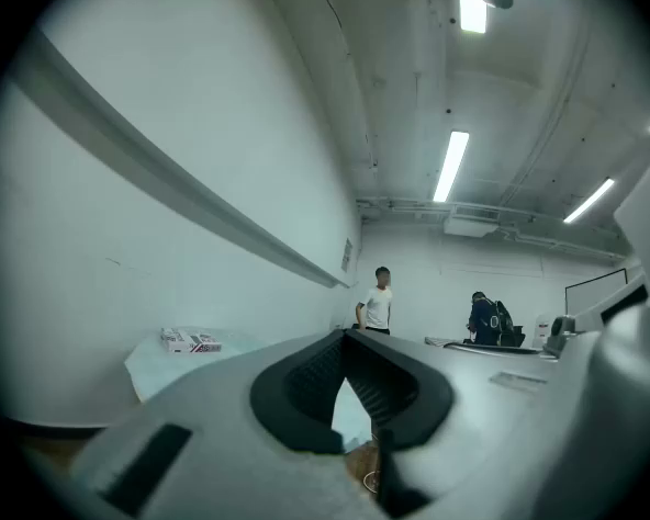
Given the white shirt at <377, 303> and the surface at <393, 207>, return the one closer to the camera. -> The closer one is the white shirt at <377, 303>.
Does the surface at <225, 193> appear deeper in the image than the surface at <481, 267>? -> No.
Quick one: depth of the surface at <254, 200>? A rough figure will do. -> Its depth is about 1.0 m.
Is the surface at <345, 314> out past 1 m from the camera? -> Yes.
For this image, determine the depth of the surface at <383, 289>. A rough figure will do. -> That's 2.2 m.
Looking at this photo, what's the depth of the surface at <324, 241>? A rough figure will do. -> Around 2.1 m.
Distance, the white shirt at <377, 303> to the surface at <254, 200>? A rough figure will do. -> Looks like 1.9 m.
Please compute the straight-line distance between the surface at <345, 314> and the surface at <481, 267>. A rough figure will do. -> 3.0 m
